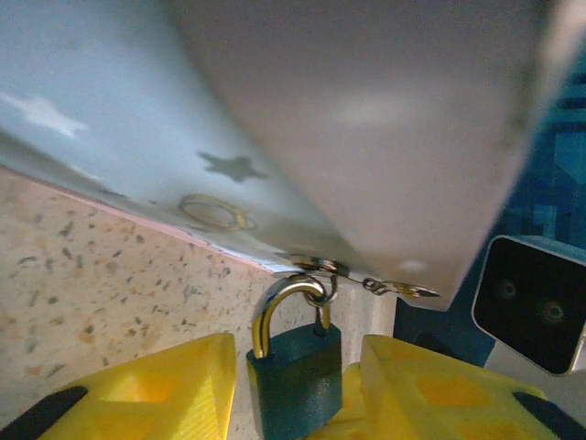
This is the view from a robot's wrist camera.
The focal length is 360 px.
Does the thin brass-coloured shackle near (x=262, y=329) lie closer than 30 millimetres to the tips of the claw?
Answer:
yes
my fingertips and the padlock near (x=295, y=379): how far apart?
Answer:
0.8 centimetres
